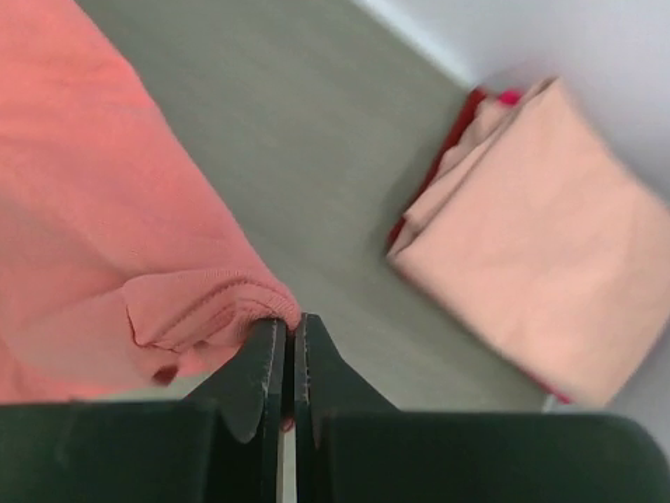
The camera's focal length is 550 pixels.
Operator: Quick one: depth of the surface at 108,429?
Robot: 33mm.
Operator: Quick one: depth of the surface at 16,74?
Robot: 242mm.
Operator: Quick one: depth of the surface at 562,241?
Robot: 491mm.
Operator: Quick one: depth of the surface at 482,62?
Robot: 576mm.
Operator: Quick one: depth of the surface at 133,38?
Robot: 458mm.
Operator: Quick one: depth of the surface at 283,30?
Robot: 516mm.
